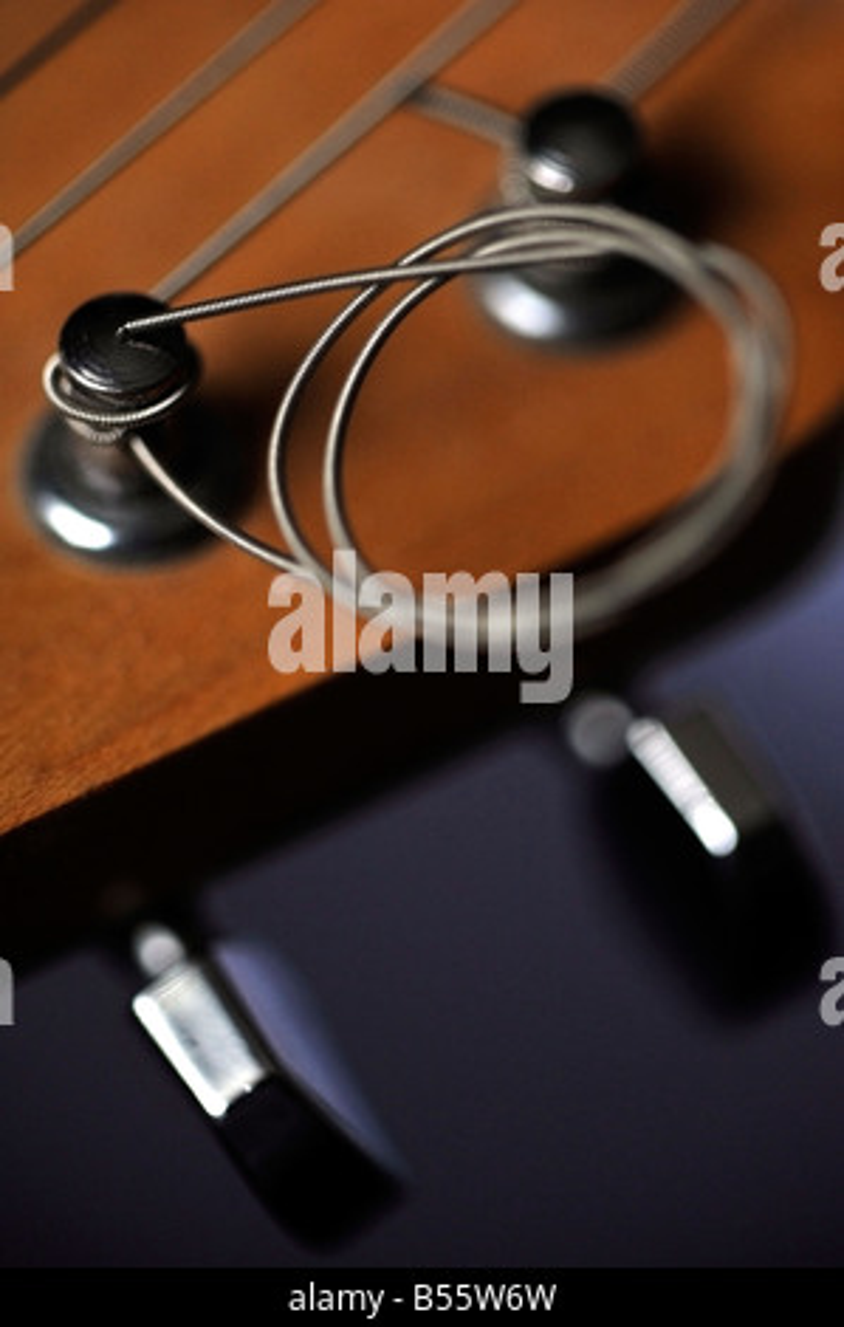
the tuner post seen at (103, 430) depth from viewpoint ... 21.7 cm
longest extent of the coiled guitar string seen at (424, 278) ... 5.0 cm
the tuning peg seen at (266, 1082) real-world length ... 2.9 cm
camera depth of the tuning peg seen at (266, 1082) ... 21.9 cm
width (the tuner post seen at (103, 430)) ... 1.5 cm
